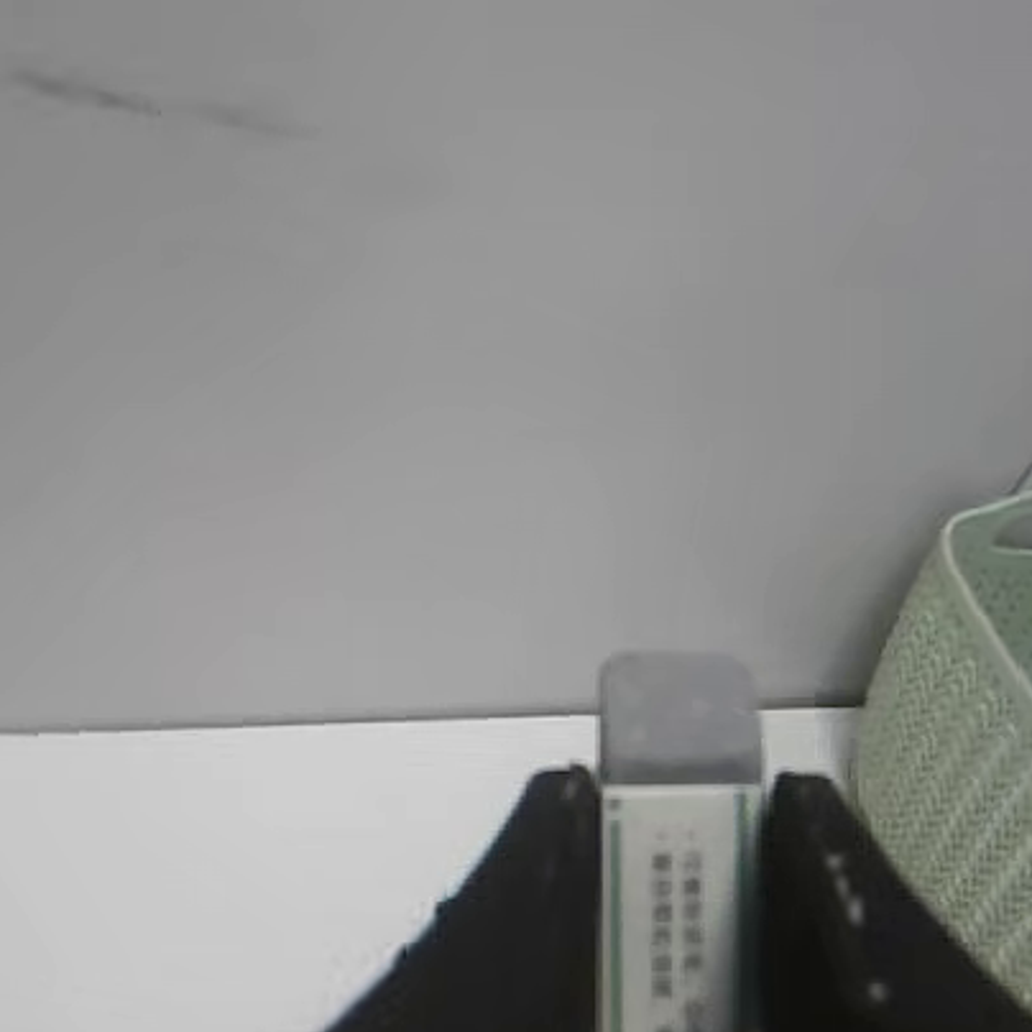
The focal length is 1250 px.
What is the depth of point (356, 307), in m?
0.26
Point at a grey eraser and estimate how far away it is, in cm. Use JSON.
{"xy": [678, 708], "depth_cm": 11.0}
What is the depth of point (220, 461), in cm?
27.4
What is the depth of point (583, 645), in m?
0.36
